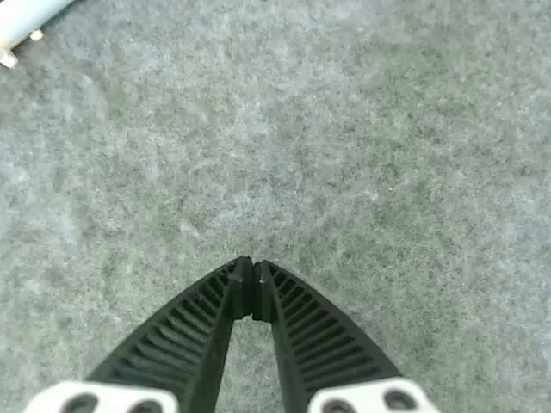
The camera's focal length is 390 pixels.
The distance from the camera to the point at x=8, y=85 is 0.14 meters.
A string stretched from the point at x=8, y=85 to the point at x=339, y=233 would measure 0.13 meters.
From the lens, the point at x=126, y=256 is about 0.14 meters away.
